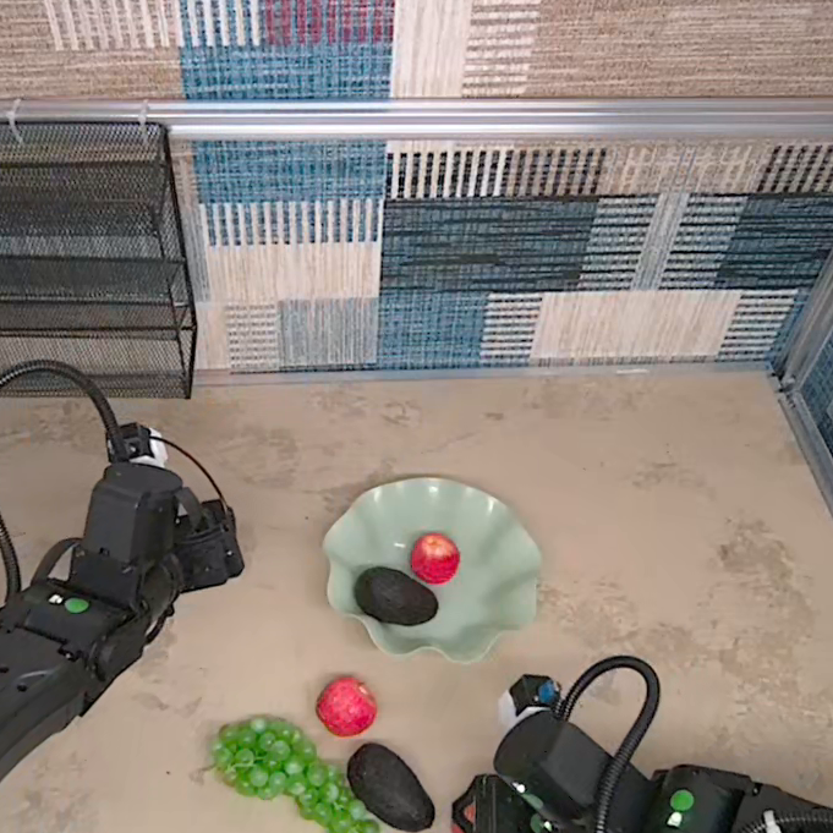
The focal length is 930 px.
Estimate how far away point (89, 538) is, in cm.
64.2
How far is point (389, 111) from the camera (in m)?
0.981
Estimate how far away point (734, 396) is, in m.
1.219
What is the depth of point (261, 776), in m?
0.851
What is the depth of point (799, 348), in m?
1.225
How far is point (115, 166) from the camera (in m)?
1.024
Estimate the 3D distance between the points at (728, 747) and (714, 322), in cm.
57.2
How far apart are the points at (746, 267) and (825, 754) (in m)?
0.588
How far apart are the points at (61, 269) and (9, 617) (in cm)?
65.4
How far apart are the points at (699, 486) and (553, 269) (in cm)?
32.0
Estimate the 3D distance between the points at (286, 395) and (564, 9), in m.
0.552
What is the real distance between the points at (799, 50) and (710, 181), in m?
0.160
